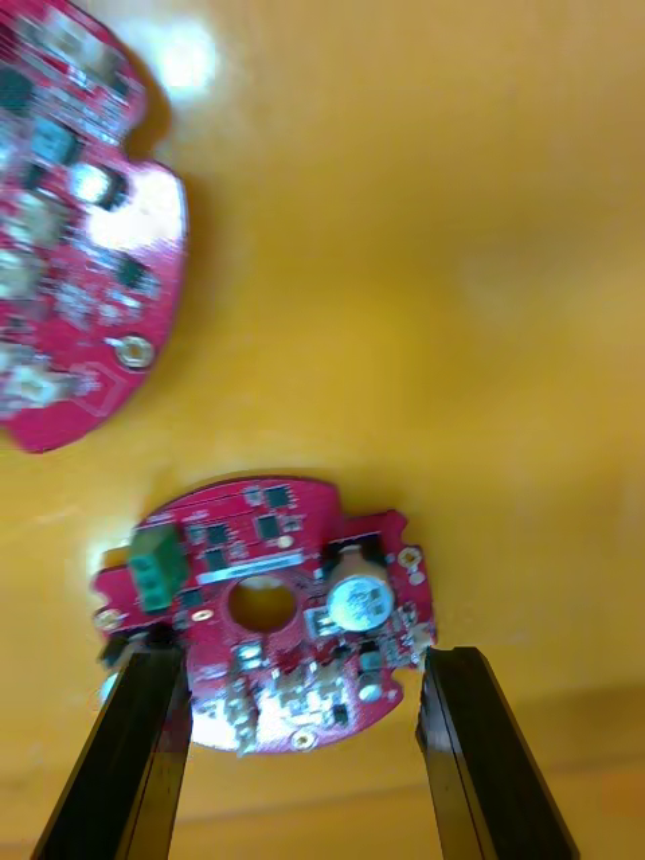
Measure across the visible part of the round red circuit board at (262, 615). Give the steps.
Actual span: about 9.2 cm
Opposite edges: (105, 634), (429, 596)
Apparent span = sqrt((429 - 105)^2 + (634 - 596)^2) = 326 px
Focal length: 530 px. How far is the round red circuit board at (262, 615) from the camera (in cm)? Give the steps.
Depth = focal length * actual span / apparent span = 530 * 9.2 / 326 = 15.0 cm
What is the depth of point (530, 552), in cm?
15.1
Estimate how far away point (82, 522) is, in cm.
13.8
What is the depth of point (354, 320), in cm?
11.9
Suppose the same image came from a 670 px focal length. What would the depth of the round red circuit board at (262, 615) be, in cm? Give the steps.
Depth = focal length * actual span / apparent span = 670 * 9.2 / 326 = 18.9 cm
